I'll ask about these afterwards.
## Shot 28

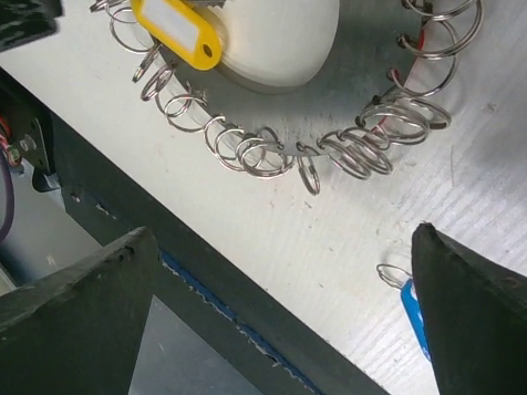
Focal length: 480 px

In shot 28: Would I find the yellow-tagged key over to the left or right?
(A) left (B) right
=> (A)
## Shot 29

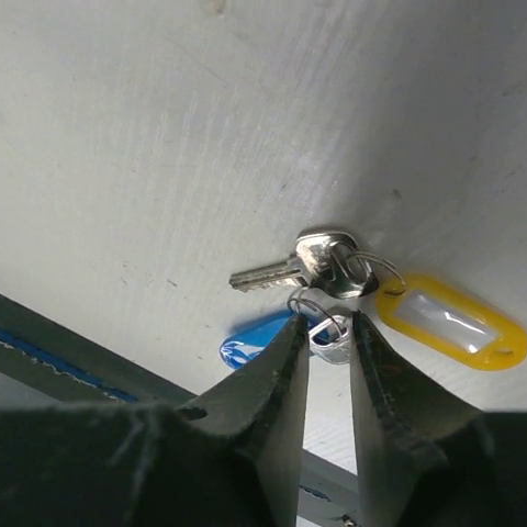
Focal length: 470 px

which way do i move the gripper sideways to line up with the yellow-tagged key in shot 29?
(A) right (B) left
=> (A)
